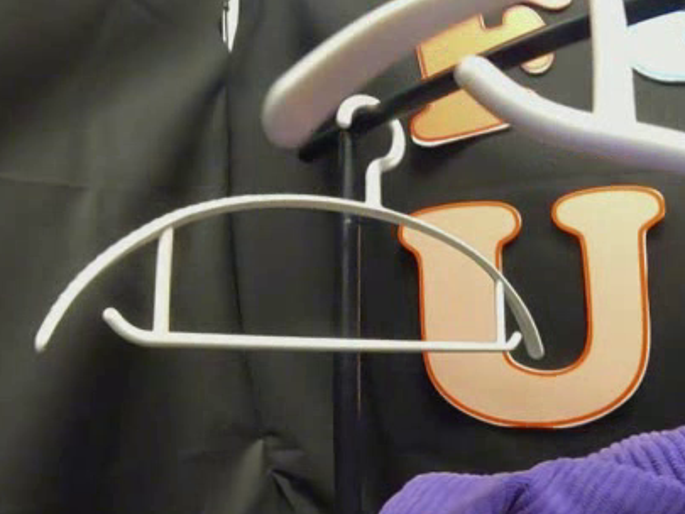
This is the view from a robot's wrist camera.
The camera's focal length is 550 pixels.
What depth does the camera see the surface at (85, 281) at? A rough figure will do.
roughly 23 cm
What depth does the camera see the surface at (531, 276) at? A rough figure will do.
roughly 61 cm
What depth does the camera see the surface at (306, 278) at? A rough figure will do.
roughly 77 cm
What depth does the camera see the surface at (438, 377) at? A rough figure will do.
roughly 65 cm
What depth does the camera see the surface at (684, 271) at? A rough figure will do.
roughly 52 cm
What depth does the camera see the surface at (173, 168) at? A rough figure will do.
roughly 77 cm
